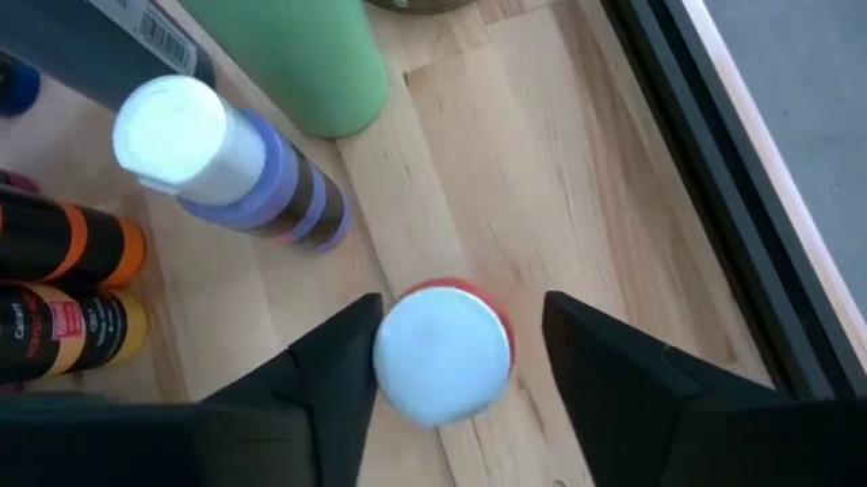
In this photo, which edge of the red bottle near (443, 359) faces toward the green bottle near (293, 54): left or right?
Left
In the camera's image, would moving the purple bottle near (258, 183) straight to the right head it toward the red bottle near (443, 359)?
Yes
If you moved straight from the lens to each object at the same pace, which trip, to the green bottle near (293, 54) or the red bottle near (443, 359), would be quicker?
The red bottle
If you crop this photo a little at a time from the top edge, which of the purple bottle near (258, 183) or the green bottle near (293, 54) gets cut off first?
The green bottle
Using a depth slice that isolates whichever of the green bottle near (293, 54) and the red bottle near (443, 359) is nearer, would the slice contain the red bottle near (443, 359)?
Yes
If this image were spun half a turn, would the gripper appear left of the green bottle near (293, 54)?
Yes
